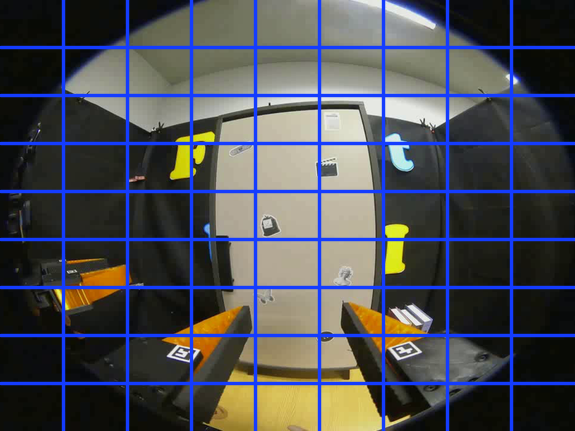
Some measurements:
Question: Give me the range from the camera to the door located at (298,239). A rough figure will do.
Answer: 14 in

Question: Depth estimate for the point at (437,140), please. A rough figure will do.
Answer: 34 in

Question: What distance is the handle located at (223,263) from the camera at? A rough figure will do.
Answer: 14 in

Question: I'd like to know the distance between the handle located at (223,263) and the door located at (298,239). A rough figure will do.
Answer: 6 in

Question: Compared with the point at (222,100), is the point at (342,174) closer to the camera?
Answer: yes

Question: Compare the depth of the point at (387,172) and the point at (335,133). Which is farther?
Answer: the point at (387,172)

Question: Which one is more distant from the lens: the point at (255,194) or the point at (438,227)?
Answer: the point at (438,227)

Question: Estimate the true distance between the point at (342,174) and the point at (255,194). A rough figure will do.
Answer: 7 in

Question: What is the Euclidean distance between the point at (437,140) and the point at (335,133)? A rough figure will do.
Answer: 42 in

